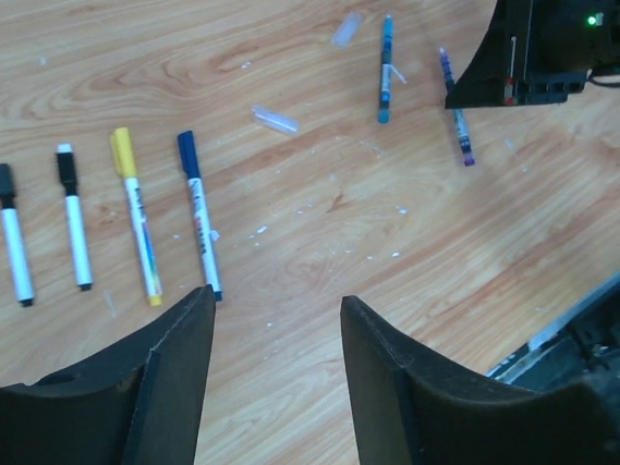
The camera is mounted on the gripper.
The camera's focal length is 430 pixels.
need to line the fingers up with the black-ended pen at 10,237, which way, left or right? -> Left.
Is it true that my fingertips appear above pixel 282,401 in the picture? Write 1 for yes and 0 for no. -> 1.
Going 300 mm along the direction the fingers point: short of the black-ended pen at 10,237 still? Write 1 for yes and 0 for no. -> 0
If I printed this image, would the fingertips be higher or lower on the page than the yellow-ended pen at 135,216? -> In the image, the fingertips appear lower than the yellow-ended pen at 135,216.
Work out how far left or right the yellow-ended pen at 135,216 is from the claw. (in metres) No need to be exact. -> 0.11 m to the left to line up with the yellow-ended pen at 135,216.
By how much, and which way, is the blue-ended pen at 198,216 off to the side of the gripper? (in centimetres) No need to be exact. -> 7 cm to the left, approximately.
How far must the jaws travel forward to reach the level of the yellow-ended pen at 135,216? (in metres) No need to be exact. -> 0.14 m ahead.
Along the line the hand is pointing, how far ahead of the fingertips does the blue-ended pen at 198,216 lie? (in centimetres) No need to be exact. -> 15 cm from the fingertips.
